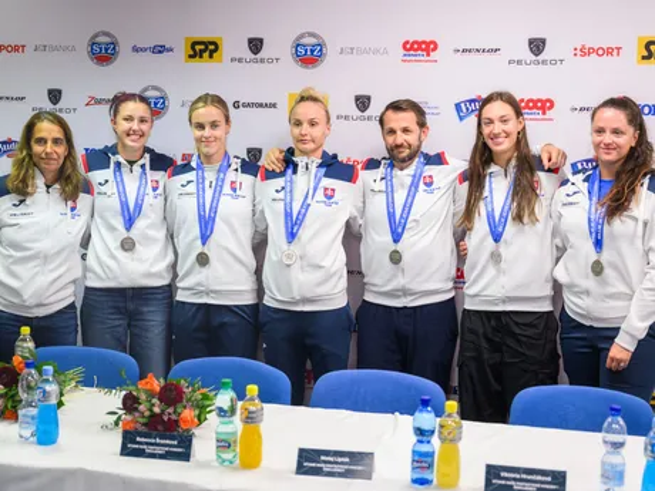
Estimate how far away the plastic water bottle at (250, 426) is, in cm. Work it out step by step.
Edges: (251, 384), (250, 469)
Actual span ≈ 23.4 cm
Span in the image = √((251 - 250)² + (469 - 384)²) = 85 px
Focal length ≈ 770 px
Depth = focal length × actual span / span in the image = 770 × 23.4 / 85 = 212.0 cm
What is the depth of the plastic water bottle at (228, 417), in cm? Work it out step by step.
Edges: (226, 378), (226, 466)
Actual span ≈ 24.3 cm
Span in the image = 466 - 378 = 88 px
Depth = focal length × actual span / span in the image = 770 × 24.3 / 88 = 212.6 cm
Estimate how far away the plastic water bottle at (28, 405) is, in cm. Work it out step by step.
Edges: (30, 359), (25, 441)
Actual span ≈ 24.7 cm
Span in the image = √((30 - 25)² + (441 - 359)²) = 82 px
Depth = focal length × actual span / span in the image = 770 × 24.7 / 82 = 231.9 cm
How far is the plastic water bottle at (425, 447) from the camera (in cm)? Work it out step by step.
Edges: (426, 396), (421, 486)
Actual span ≈ 24.0 cm
Span in the image = √((426 - 421)² + (486 - 396)²) = 90 px
Depth = focal length × actual span / span in the image = 770 × 24.0 / 90 = 205.3 cm
